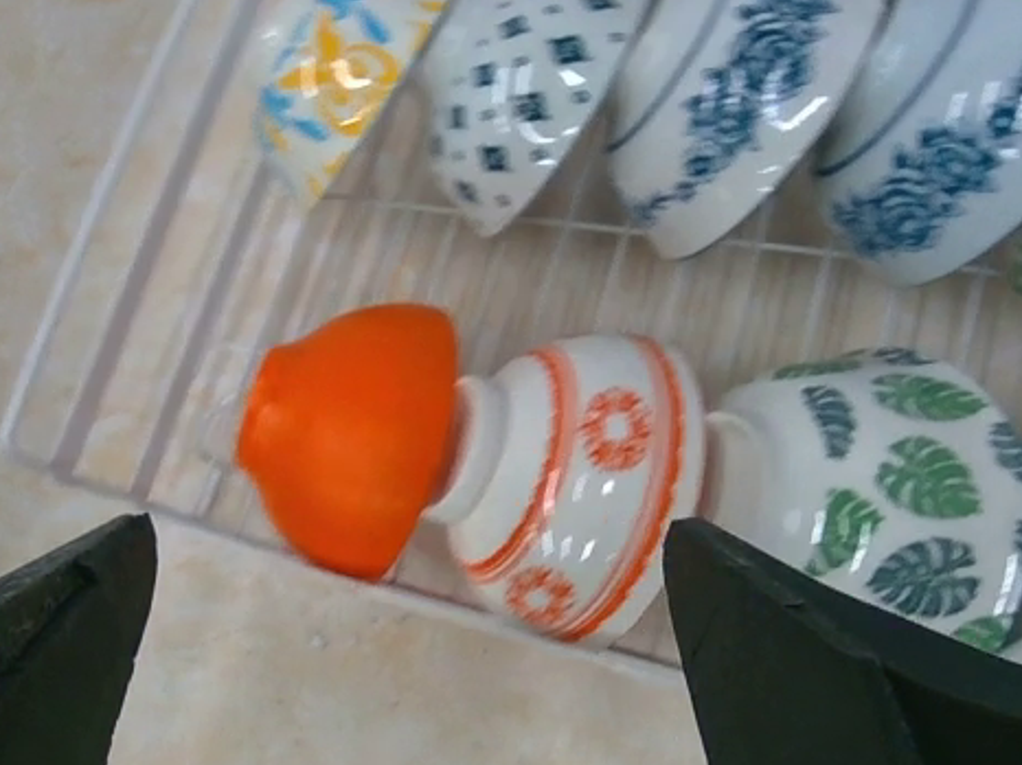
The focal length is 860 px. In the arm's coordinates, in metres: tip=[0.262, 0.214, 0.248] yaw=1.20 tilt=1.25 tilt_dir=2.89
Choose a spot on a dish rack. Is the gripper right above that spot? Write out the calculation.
Dish rack: pixel (196, 266)
Going straight down, the gripper lands at: (551, 630)
Gap right in the picture ≈ -0.213 m
Gap up in the picture ≈ 0.225 m
Picture right, in the arm's axes = (cos(yaw), sin(yaw)) = (cos(1.20), sin(1.20)) = (0.362, 0.932)
Picture up, in the arm's axes = (-sin(yaw), cos(yaw)) = (-0.932, 0.362)
Move = gap right × picture right + gap up × picture up = -0.213 × (0.362, 0.932) + 0.225 × (-0.932, 0.362) = (-0.287, -0.117) m
Target = tip + move = (0.262, 0.214) + (-0.287, -0.117) = (-0.025, 0.097) m
Distance to move = √((-0.287)² + (-0.117)²) = 0.310 m
Lined up (within 0.02 m)? 0.310 ≥ 0.02, so no
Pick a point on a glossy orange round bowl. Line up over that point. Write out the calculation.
Glossy orange round bowl: pixel (347, 419)
Going straight down, the gripper lands at: (551, 630)
Gap right in the picture ≈ -0.060 m
Gap up in the picture ≈ 0.068 m
Picture right, in the arm's axes = (cos(yaw), sin(yaw)) = (cos(1.20), sin(1.20)) = (0.362, 0.932)
Picture up, in the arm's axes = (-sin(yaw), cos(yaw)) = (-0.932, 0.362)
Move = gap right × picture right + gap up × picture up = -0.060 × (0.362, 0.932) + 0.068 × (-0.932, 0.362) = (-0.085, -0.031) m
Target = tip + move = (0.262, 0.214) + (-0.085, -0.031) = (0.177, 0.183) m
Distance to move = √((-0.085)² + (-0.031)²) = 0.090 m
Lined up before moving (within 0.02 m)? 0.090 ≥ 0.02, so no
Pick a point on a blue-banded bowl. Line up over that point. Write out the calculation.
Blue-banded bowl: pixel (994, 80)
Going straight down, the gripper lands at: (551, 630)
Gap right in the picture ≈ 0.140 m
Gap up in the picture ≈ 0.140 m
Picture right, in the arm's axes = (cos(yaw), sin(yaw)) = (cos(1.20), sin(1.20)) = (0.362, 0.932)
Picture up, in the arm's axes = (-sin(yaw), cos(yaw)) = (-0.932, 0.362)
Move = gap right × picture right + gap up × picture up = 0.140 × (0.362, 0.932) + 0.140 × (-0.932, 0.362) = (-0.080, 0.181) m
Target = tip + move = (0.262, 0.214) + (-0.080, 0.181) = (0.182, 0.395) m
Distance to move = √((-0.080)² + 0.181²) = 0.198 m
Lined up before moving (within 0.02 m)? 0.198 ≥ 0.02, so no
